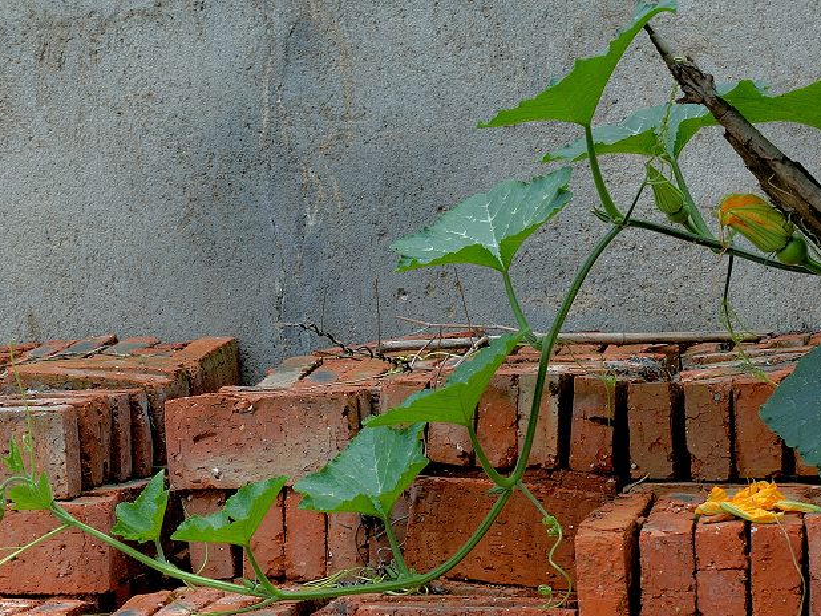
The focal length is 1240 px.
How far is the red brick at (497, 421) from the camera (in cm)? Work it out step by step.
Edges: (500, 373), (498, 469)
Real size ≈ 19.2 cm
Size in the image = √((500 − 498)² + (469 − 373)²) = 96 px
Depth = focal length × real size ÷ size in the image = 1240 × 19.2 ÷ 96 = 248.0 cm
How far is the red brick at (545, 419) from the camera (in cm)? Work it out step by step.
Edges: (551, 370), (547, 469)
Real size ≈ 19.9 cm
Size in the image = √((551 − 547)² + (469 − 370)²) = 99 px
Depth = focal length × real size ÷ size in the image = 1240 × 19.9 ÷ 99 = 249.3 cm
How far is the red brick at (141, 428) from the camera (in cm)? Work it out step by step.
Edges: (138, 389), (142, 478)
Real size ≈ 22.7 cm
Size in the image = √((142 − 138)² + (478 − 389)²) = 89 px
Depth = focal length × real size ÷ size in the image = 1240 × 22.7 ÷ 89 = 316.3 cm
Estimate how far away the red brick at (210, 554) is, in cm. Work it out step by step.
Edges: (202, 490), (215, 578)
Real size ≈ 20.1 cm
Size in the image = √((215 − 202)² + (578 − 490)²) = 89 px
Depth = focal length × real size ÷ size in the image = 1240 × 20.1 ÷ 89 = 280.0 cm
